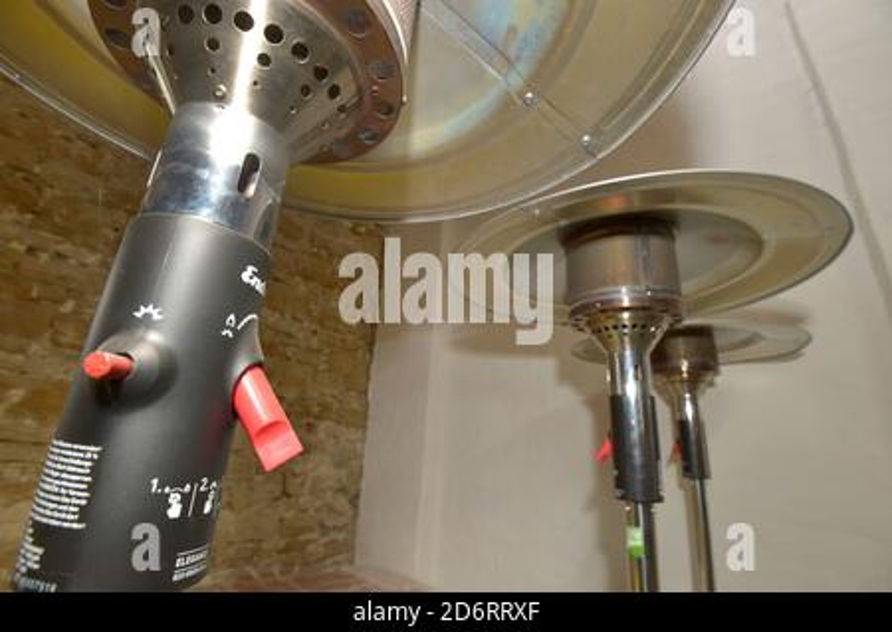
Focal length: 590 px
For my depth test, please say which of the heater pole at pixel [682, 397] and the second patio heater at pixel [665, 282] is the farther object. heater pole
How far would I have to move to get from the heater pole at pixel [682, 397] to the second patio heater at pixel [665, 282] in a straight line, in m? 0.55
